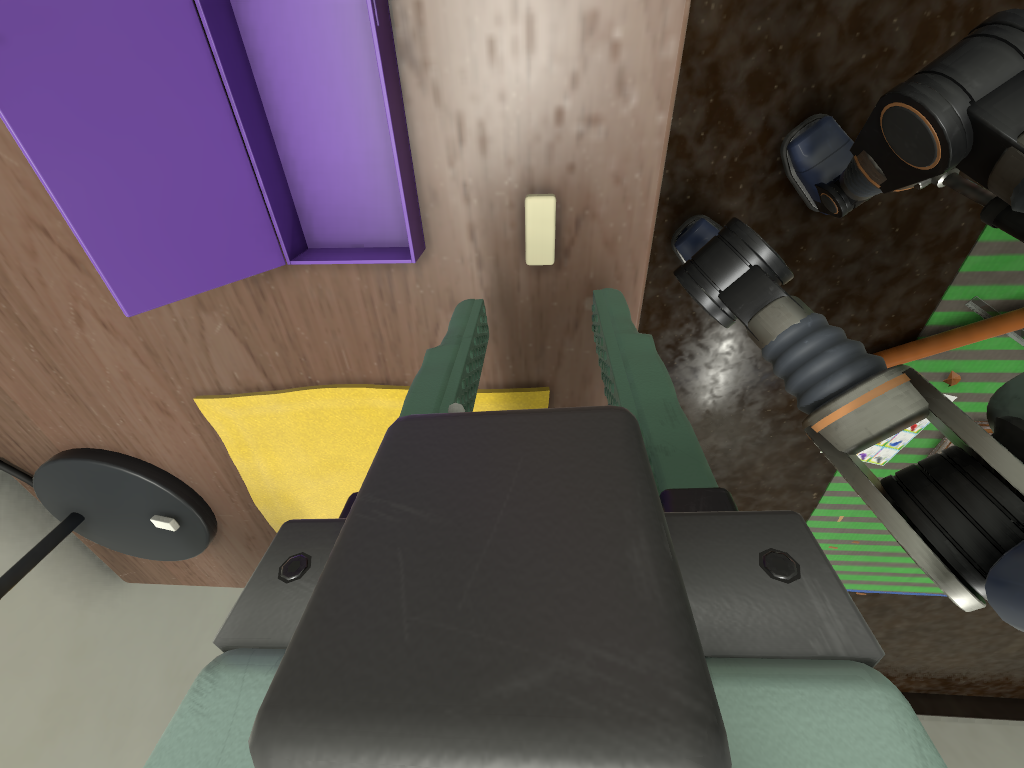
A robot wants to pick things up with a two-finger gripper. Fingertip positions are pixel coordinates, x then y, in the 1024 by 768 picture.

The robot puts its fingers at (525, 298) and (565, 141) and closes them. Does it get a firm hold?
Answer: Yes

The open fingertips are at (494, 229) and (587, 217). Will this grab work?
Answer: Yes

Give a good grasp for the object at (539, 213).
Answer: [[506, 228], [573, 227]]

